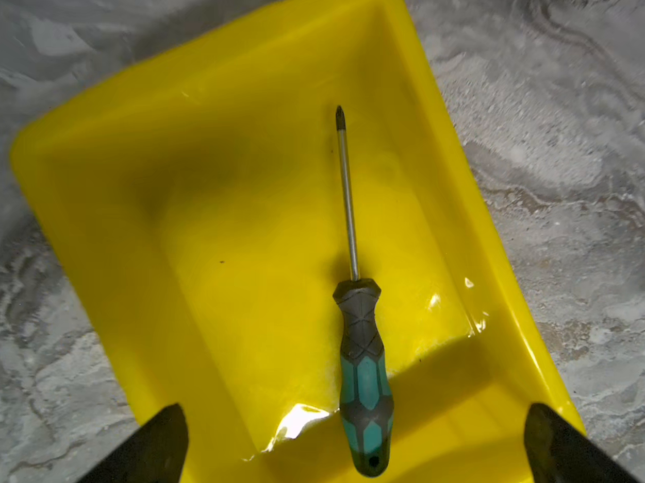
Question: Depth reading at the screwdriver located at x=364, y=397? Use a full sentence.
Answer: From where the picture was taken, the screwdriver located at x=364, y=397 is about 0.197 metres away.

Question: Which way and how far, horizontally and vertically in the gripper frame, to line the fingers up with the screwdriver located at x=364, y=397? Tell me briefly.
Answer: Go 0.004 metres right and 0.078 metres down.

